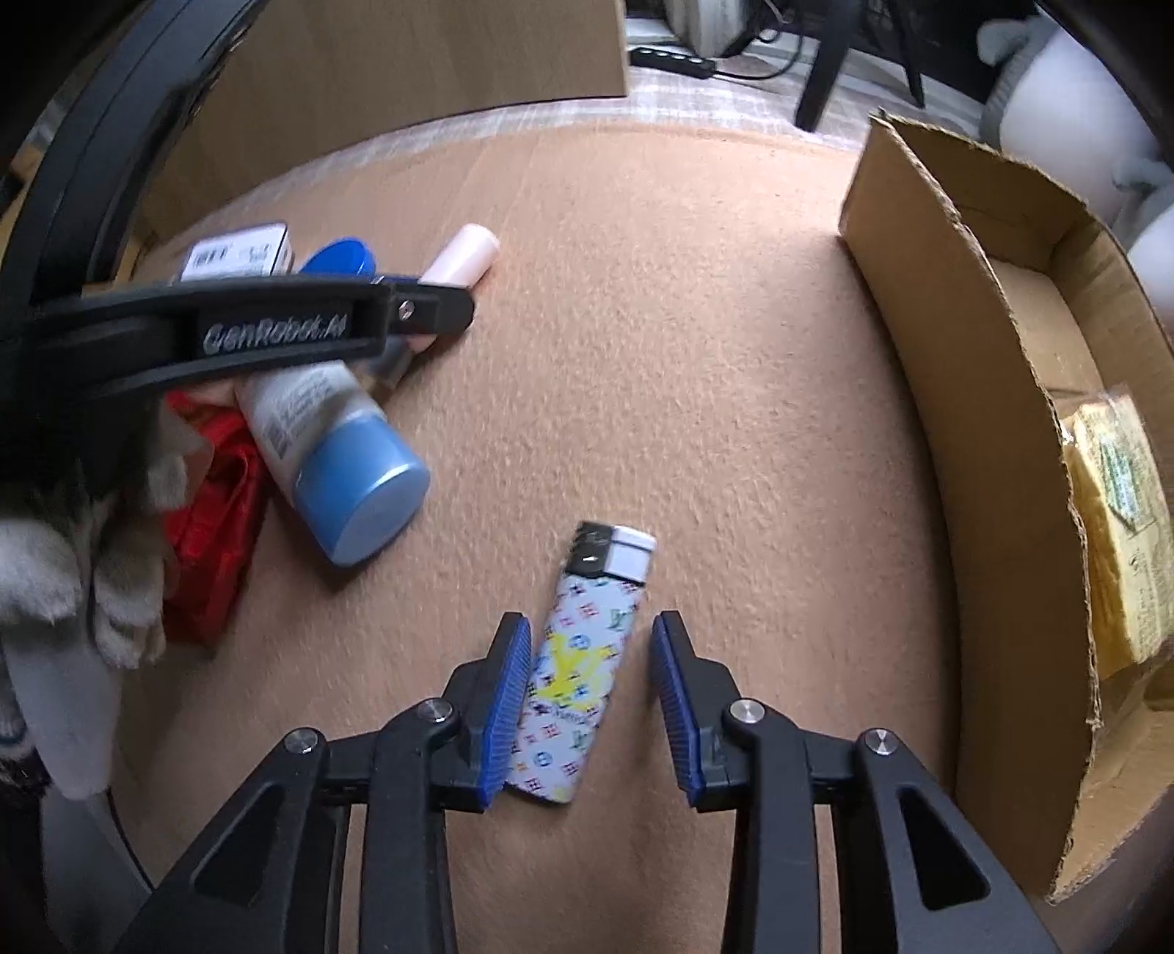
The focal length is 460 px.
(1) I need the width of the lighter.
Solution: 2.2 centimetres.
